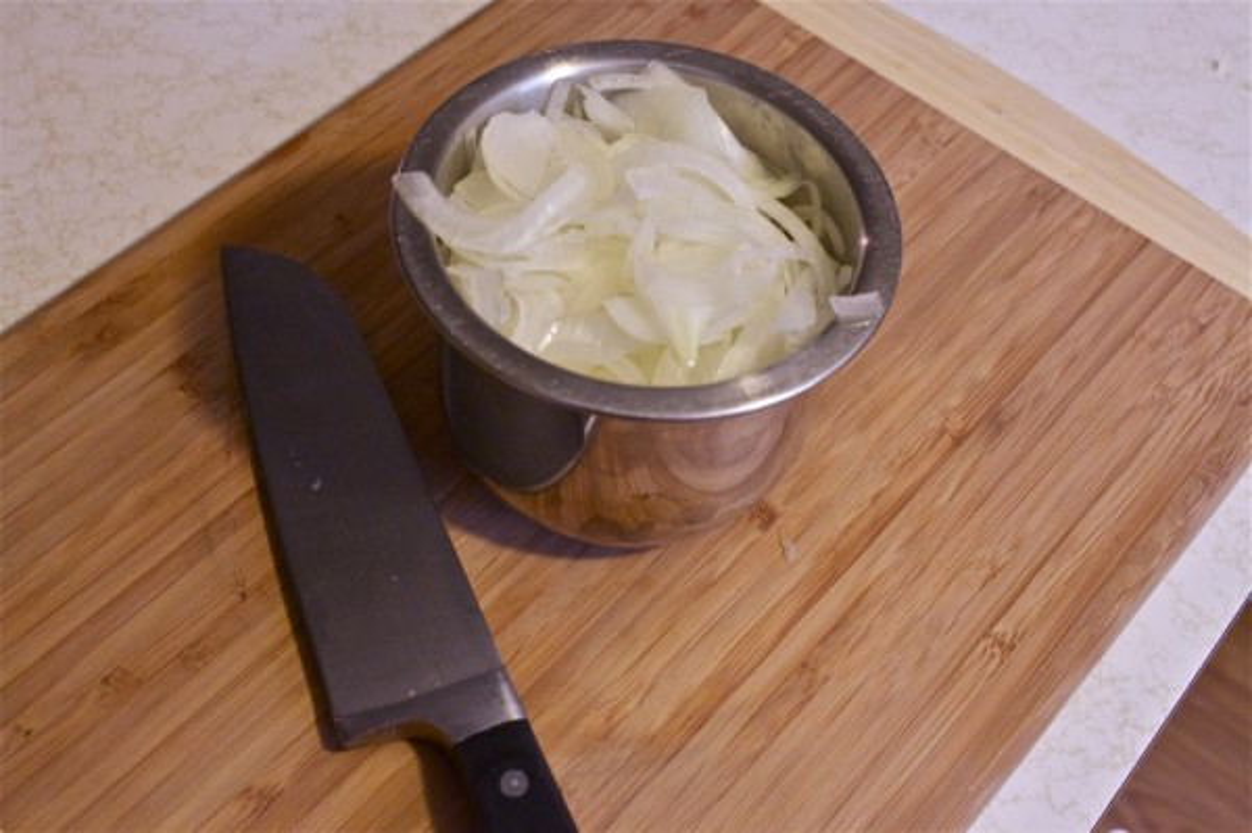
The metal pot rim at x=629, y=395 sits 20in from the camera.
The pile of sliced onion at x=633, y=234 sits 22in from the camera.
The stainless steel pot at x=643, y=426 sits 21in from the camera.
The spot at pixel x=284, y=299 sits 24in from the camera.
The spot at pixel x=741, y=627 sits 23in from the camera.
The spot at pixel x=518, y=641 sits 23in from the camera.
